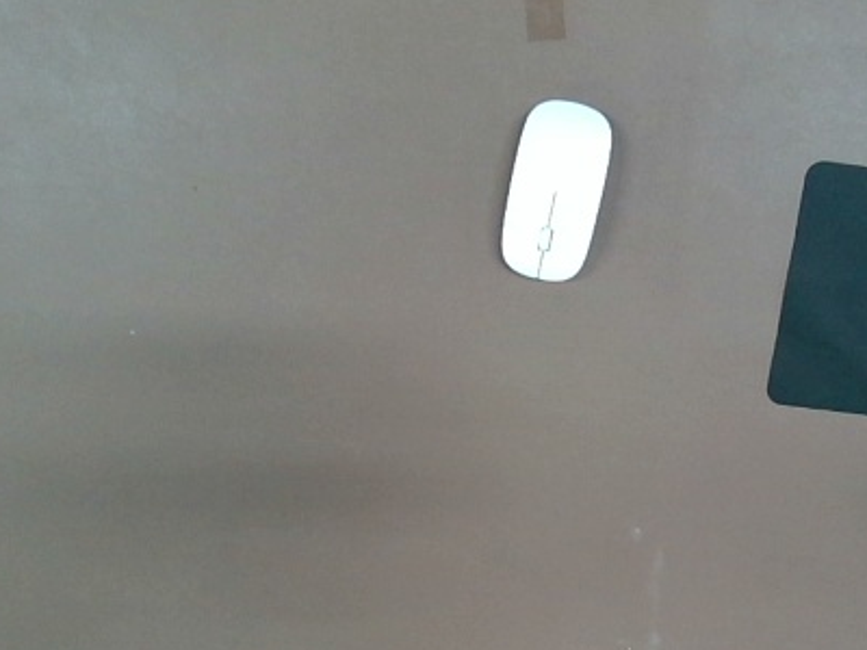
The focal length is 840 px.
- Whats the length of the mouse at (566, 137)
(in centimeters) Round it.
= 11
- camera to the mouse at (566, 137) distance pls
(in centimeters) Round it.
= 53
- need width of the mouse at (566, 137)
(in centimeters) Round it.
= 6
